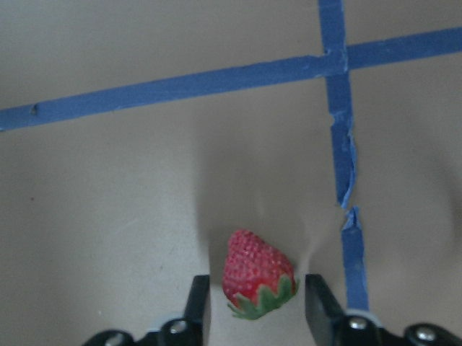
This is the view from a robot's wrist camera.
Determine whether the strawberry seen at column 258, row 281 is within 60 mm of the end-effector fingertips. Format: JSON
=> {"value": true}
